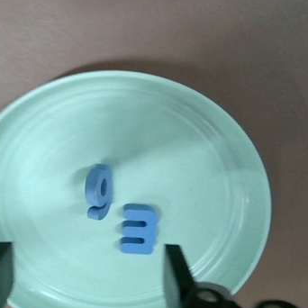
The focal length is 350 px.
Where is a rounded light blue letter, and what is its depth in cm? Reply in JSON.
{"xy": [99, 191], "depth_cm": 22.3}
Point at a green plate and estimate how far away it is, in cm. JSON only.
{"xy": [18, 177], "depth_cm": 23.9}
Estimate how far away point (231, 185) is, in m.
0.232
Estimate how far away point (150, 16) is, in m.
0.209
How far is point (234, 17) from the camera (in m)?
0.207
